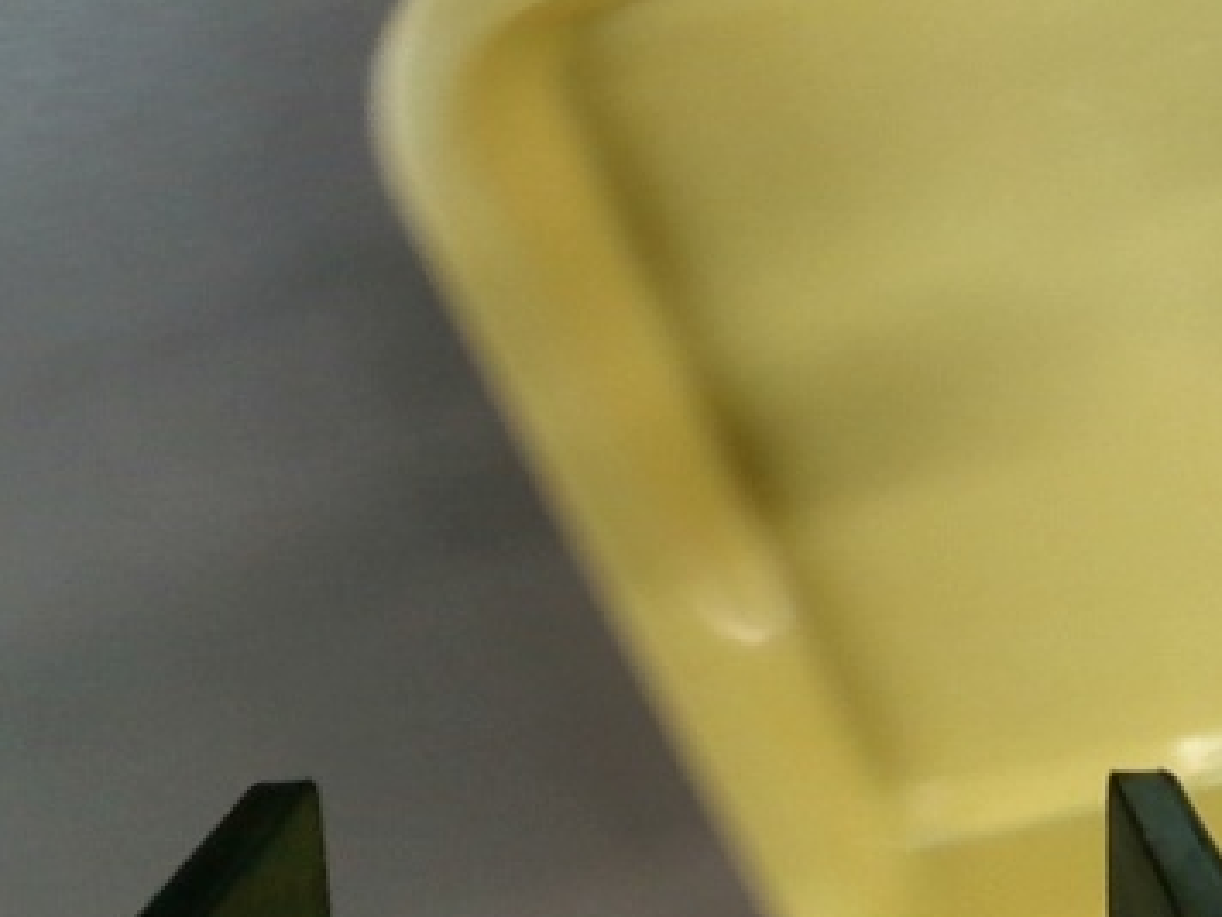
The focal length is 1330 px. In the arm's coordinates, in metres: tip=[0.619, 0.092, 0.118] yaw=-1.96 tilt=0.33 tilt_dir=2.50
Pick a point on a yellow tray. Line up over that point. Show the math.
Yellow tray: at (938, 204)
Spot straight below the gripper: (792, 362)
Gap right in the image ~ 0.029 m
Gap up in the image ~ 0.035 m
Image right, in the arm's axes = (cos(yaw), sin(yaw)) = (cos(-1.96), sin(-1.96)) = (-0.379, -0.925)
Image up, in the arm's axes = (-sin(yaw), cos(yaw)) = (0.925, -0.379)
Move = gap right * image right + gap up * image up = 0.029 * (-0.379, -0.925) + 0.035 * (0.925, -0.379) = (0.021, -0.040) m
Target = tip + move = (0.619, 0.092) + (0.021, -0.040) = (0.640, 0.052) m
Distance to move = sqrt(0.021**2 + (-0.040)**2) = 0.045 m
Lined up already (within 0.02 m)? 0.045 >= 0.02, so no
